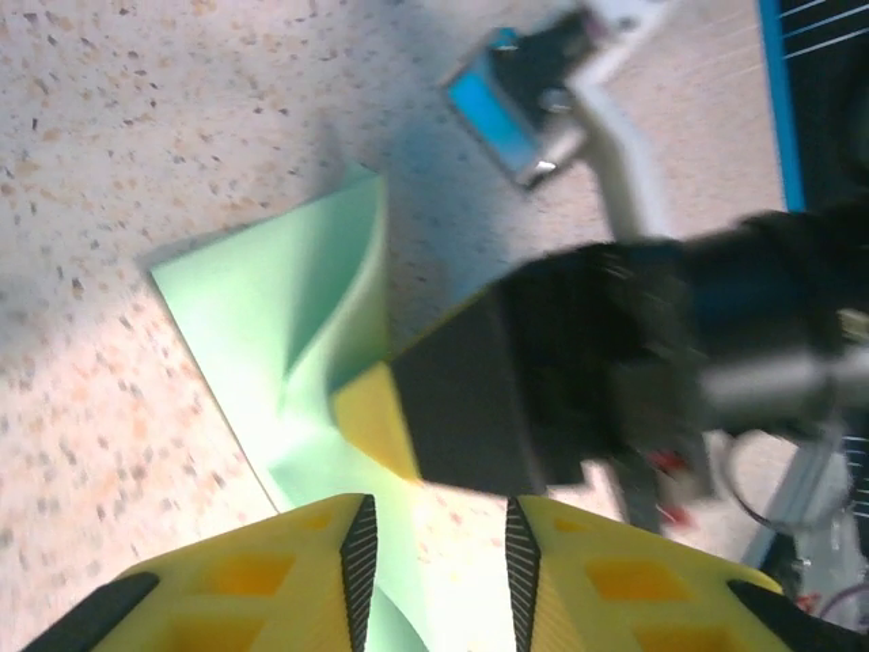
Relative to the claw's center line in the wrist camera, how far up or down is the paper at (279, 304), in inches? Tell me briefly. You need 0.2 inches up.
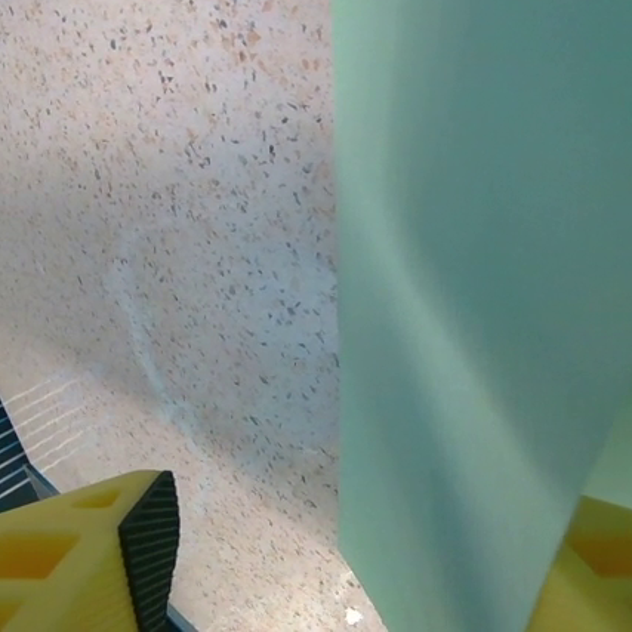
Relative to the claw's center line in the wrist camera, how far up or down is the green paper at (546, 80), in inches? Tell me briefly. You need 2.4 inches up.
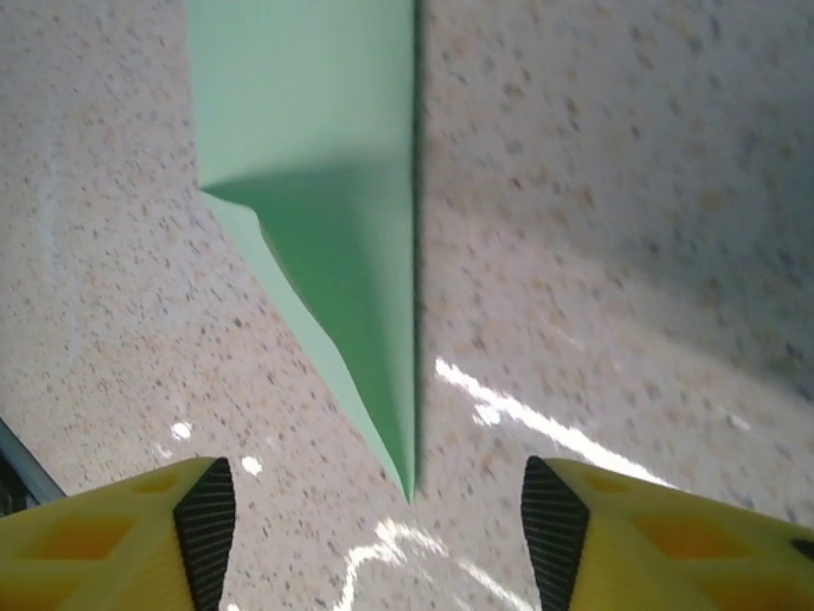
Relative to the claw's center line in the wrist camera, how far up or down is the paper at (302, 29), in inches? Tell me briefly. You need 2.7 inches up.
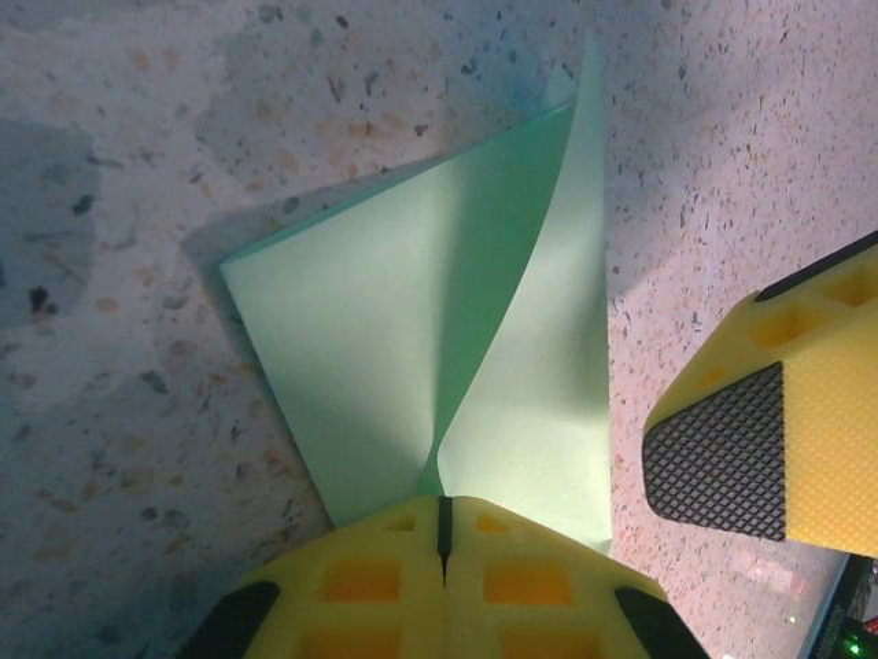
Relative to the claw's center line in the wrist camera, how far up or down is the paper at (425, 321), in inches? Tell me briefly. You need 1.4 inches up.
